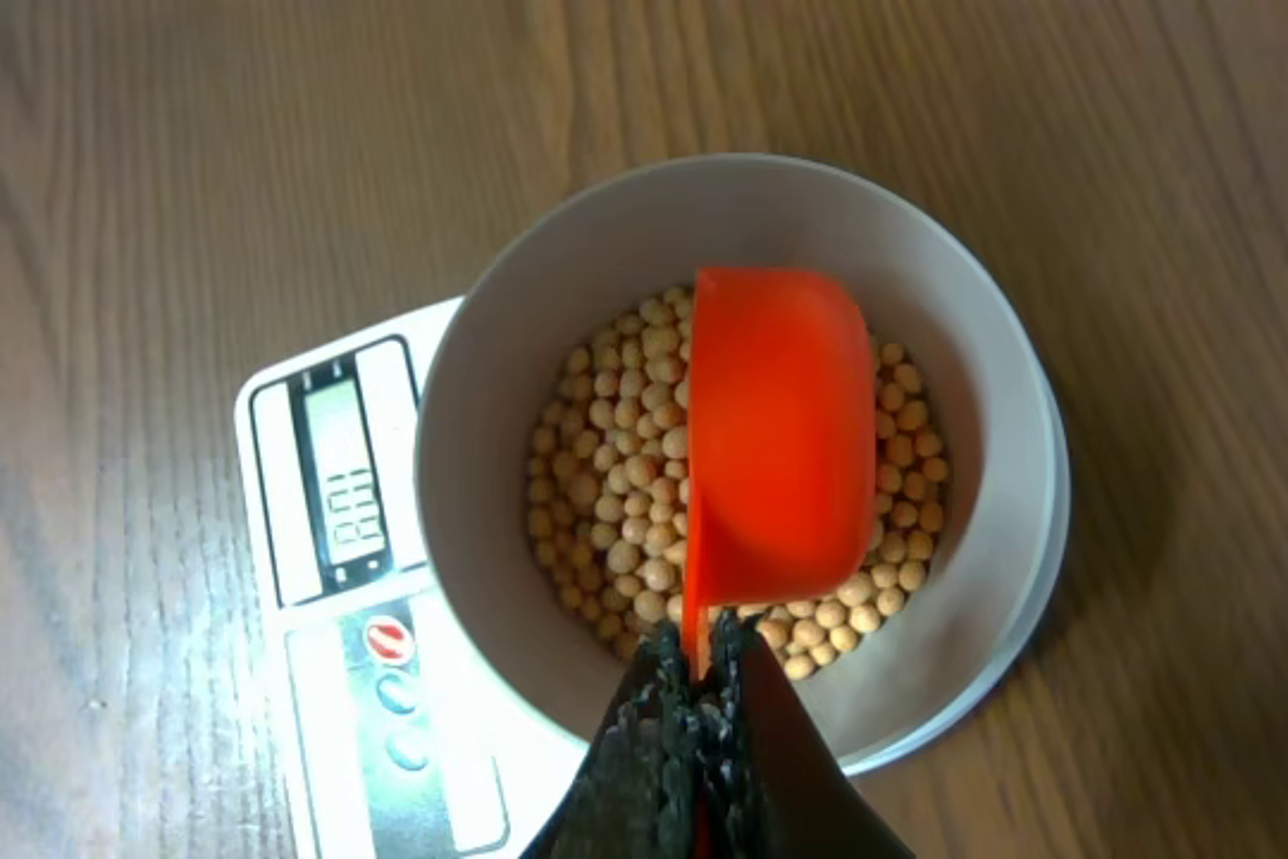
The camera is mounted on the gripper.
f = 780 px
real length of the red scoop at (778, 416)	6 cm
